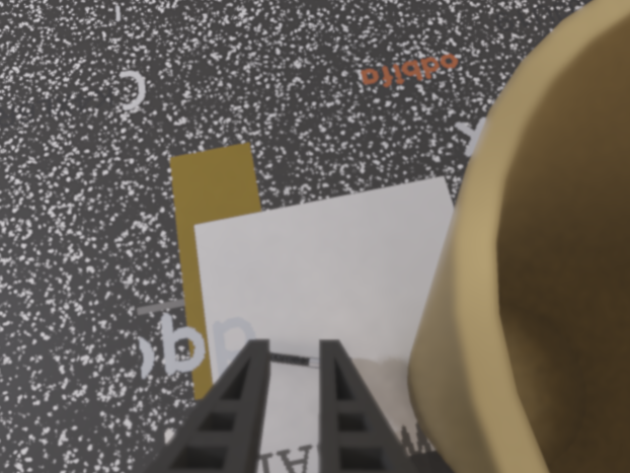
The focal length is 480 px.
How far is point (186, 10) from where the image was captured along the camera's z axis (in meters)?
0.182

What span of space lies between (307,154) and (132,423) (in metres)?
0.096

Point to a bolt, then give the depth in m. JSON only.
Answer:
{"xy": [295, 360], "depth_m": 0.133}

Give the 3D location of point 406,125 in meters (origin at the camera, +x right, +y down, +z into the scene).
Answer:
(0.030, -0.037, 0.161)

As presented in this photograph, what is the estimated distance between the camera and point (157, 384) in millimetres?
136

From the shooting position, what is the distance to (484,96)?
16.4cm

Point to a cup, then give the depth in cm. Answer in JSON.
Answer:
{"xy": [543, 272], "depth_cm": 11.4}

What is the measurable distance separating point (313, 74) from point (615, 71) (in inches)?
5.00

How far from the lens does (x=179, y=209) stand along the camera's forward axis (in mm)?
155

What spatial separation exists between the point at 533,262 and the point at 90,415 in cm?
12.3

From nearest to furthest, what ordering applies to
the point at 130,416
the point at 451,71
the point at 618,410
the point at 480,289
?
the point at 480,289 < the point at 618,410 < the point at 130,416 < the point at 451,71

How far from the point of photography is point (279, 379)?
5.33 inches

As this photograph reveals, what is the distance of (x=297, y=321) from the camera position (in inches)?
5.54

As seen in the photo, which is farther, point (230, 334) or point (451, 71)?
point (451, 71)

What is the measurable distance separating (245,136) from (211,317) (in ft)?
0.201

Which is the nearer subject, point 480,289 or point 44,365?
point 480,289

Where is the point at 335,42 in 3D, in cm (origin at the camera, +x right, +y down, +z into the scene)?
(0.7, -7.0, 17.4)

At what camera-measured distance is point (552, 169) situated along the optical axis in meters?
0.071

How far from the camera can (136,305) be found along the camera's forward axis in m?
0.144
